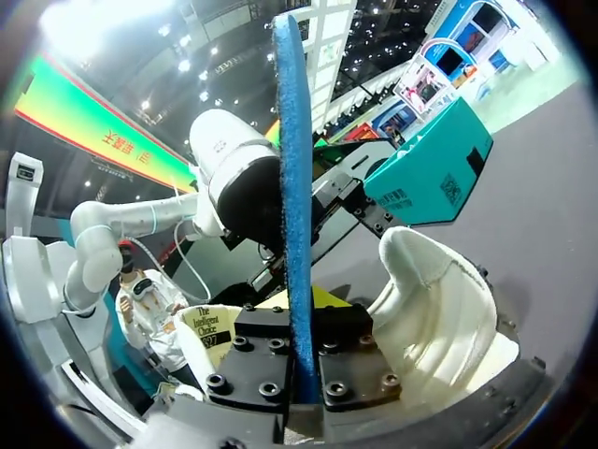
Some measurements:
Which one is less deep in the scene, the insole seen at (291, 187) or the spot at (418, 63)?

the insole seen at (291, 187)

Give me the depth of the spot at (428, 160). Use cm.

27 cm

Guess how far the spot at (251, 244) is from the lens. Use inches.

100 in

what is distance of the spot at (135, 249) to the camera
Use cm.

472 cm

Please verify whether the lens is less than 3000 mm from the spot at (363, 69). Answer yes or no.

no

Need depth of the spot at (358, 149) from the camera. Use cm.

270 cm

